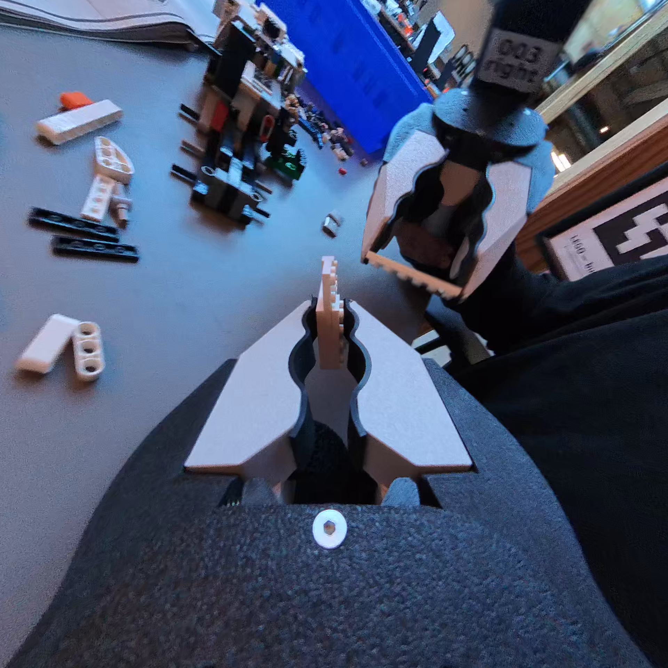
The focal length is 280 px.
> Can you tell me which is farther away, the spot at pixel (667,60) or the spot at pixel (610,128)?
spot at pixel (610,128)
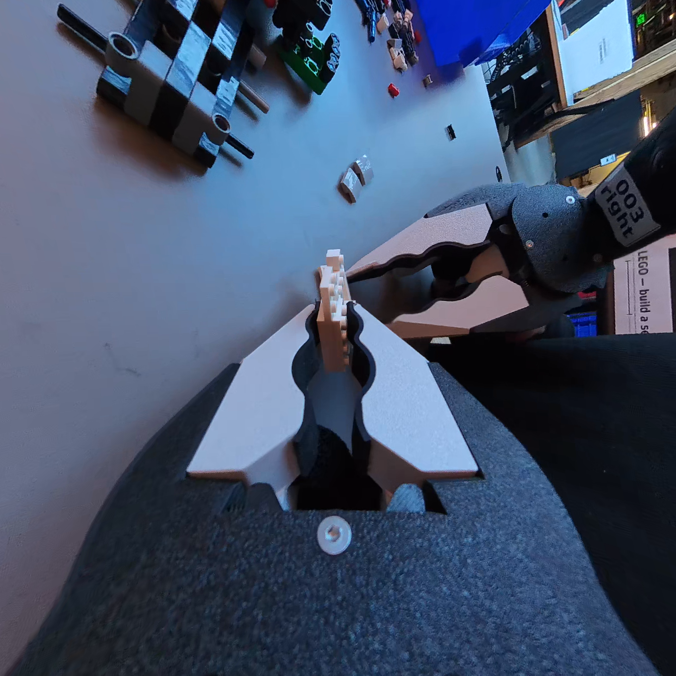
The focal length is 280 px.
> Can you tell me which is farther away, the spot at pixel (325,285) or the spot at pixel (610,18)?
spot at pixel (610,18)
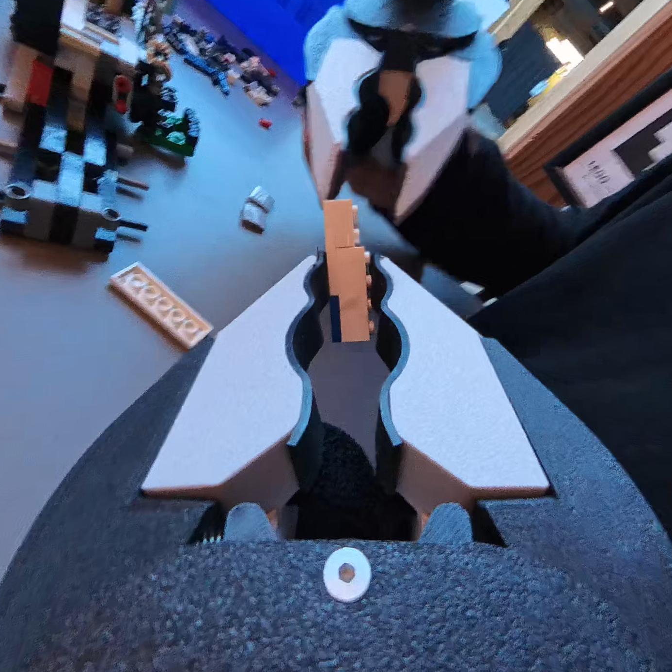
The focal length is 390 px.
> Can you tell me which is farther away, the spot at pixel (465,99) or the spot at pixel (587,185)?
spot at pixel (587,185)
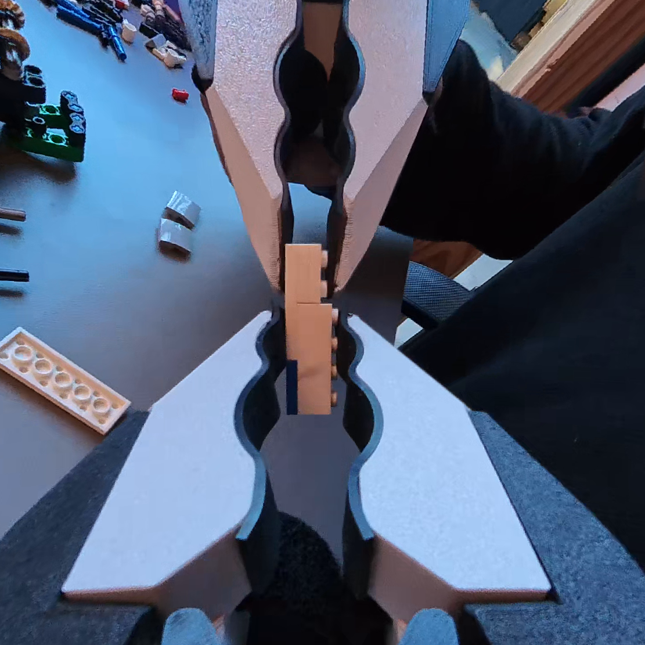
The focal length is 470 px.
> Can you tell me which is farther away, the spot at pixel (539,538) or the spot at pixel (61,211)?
spot at pixel (61,211)
